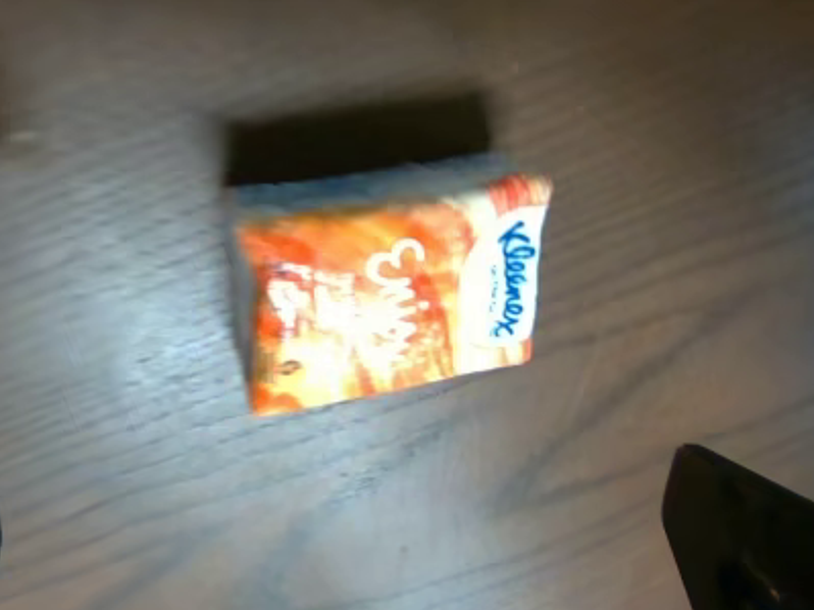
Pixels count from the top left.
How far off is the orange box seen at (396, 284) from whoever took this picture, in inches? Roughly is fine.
Seen from the camera, the orange box seen at (396, 284) lies at a depth of 6 inches.
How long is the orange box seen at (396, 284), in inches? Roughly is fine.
In the real world, the longest dimension of the orange box seen at (396, 284) is about 3 inches.
